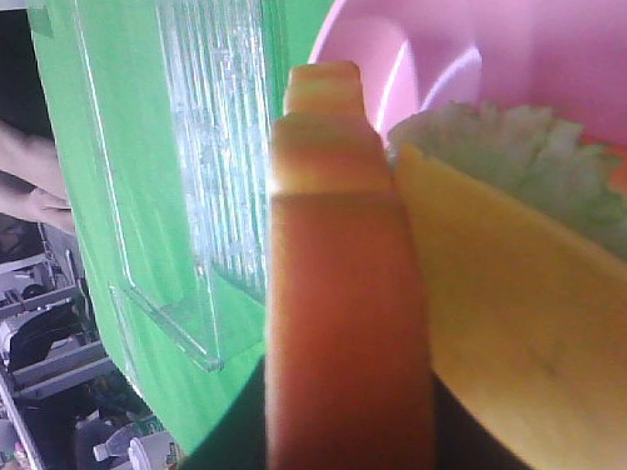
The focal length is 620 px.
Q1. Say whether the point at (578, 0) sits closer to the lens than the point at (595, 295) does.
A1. no

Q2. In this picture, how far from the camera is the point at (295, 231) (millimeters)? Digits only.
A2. 77

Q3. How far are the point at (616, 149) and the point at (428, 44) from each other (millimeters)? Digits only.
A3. 69

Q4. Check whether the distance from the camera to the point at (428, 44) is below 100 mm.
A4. no

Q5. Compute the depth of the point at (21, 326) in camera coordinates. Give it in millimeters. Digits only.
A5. 3752

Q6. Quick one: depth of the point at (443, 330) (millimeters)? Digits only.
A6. 166

